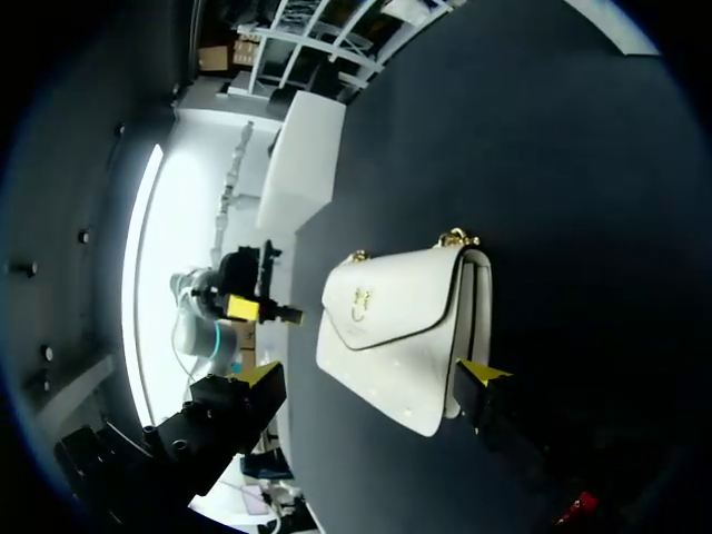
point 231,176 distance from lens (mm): 1754
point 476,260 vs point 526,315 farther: point 476,260
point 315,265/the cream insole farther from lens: not in the image
